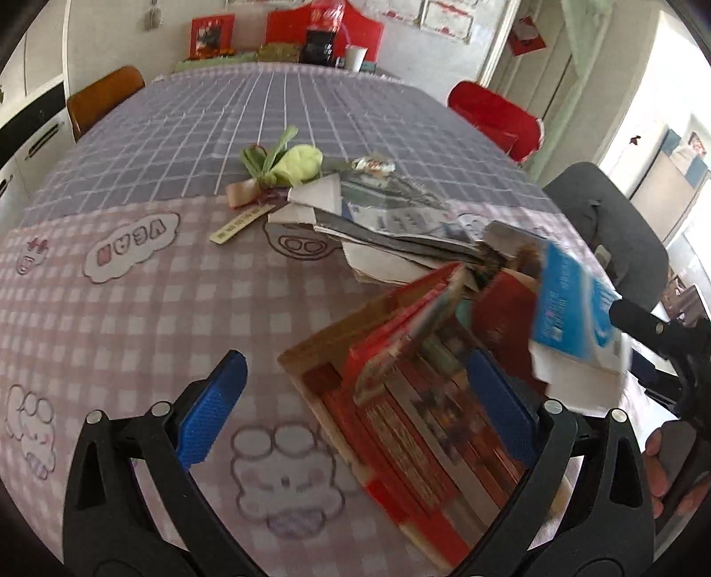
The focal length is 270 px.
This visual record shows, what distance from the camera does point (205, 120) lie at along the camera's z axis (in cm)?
31.2

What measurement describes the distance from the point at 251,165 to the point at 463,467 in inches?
10.36

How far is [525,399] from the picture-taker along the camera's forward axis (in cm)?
6.9

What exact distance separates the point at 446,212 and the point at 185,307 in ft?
0.616

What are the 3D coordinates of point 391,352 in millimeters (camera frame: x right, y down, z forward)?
(14, 31, 106)

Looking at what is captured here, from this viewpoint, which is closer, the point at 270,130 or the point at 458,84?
the point at 270,130

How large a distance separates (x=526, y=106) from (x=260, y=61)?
2.016 meters

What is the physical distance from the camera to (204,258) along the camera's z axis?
0.556 ft

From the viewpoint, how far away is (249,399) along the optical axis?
123mm

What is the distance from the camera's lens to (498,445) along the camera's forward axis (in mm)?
106

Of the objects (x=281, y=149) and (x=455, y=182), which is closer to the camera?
(x=281, y=149)

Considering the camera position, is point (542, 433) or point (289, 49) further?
point (289, 49)

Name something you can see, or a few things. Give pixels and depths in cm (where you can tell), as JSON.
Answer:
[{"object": "flattened red carton", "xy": [400, 412], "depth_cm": 11.9}, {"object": "dark office chair", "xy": [609, 226]}, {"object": "red chair", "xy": [493, 116], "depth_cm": 81.0}, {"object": "brown chair", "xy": [102, 92]}, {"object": "cola bottle", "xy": [320, 31]}, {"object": "paper cup", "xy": [355, 58], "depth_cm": 69.8}]

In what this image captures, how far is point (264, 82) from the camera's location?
473 millimetres

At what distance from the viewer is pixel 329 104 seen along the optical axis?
0.418 meters

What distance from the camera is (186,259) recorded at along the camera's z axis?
16.6cm

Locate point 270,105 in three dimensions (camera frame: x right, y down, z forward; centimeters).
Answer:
(-14.1, -27.6, 37.4)

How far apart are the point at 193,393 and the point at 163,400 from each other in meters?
0.066
